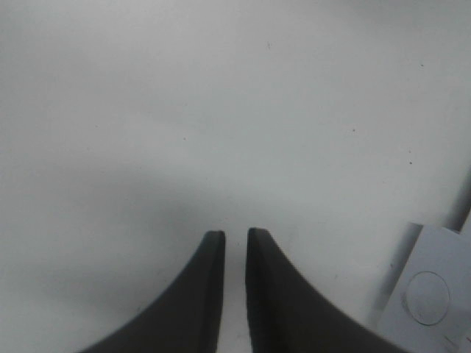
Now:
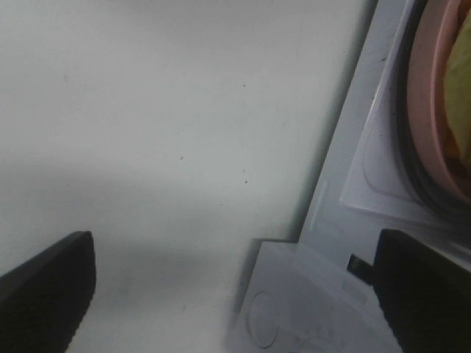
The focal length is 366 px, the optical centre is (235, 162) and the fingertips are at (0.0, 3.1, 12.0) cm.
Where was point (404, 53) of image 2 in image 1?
out of view
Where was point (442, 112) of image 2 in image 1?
out of view
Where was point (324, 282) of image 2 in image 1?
out of view
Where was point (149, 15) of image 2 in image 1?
out of view
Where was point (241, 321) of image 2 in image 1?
[393, 301]
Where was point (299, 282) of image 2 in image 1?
out of view
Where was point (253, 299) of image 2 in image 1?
[412, 279]
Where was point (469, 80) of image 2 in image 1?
out of view
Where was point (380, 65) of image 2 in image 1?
out of view
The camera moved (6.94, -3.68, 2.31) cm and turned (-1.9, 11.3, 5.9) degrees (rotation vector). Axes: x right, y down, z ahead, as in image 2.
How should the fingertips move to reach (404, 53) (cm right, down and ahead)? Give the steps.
In image 1: out of view, so can't triangulate
Depth ~ 26.4 cm
Right of the camera ~ 12.0 cm
Down from the camera ~ -7.7 cm
From the fingertips = (right, down, depth) - fingertips = (12.0, -7.7, 26.4) - (0.0, 3.1, 12.0) = (12.0, -10.8, 14.4) cm
Between the fingers? no
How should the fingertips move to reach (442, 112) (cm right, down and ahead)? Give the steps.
In image 1: out of view, so can't triangulate
Depth ~ 27.0 cm
Right of the camera ~ 15.1 cm
Down from the camera ~ -3.6 cm
From the fingertips = (right, down, depth) - fingertips = (15.1, -3.6, 27.0) - (0.0, 3.1, 12.0) = (15.1, -6.7, 15.0) cm
Between the fingers? no
